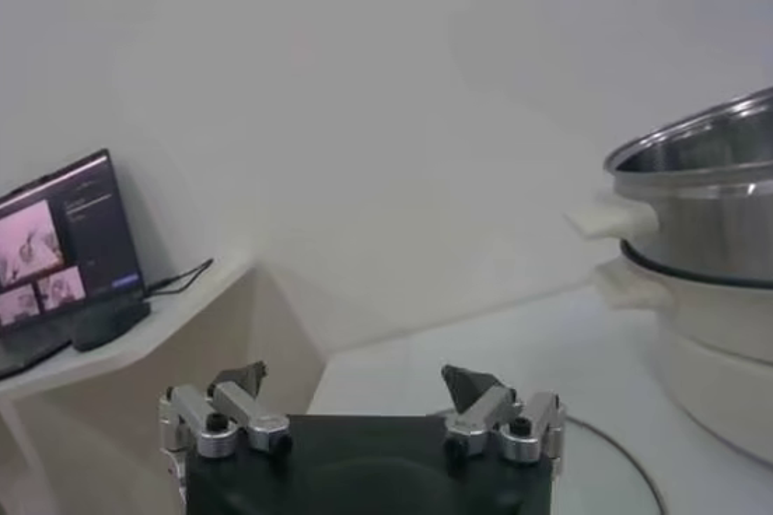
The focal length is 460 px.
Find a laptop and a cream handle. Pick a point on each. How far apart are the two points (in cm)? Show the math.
Laptop: at (51, 244), depth: about 82.3 cm
Cream handle: at (630, 291), depth: about 35.5 cm
Offset in the image plane: about 74.6 cm
Depth offset = 82.3 - 35.5 = 46.8 cm
Total distance = sqrt(offset in the image plane^2 + depth offset^2) = sqrt(74.6^2 + 46.8^2) = 88.1 cm
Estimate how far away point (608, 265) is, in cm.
40.8
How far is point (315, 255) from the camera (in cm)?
76.7
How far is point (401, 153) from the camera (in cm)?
69.4
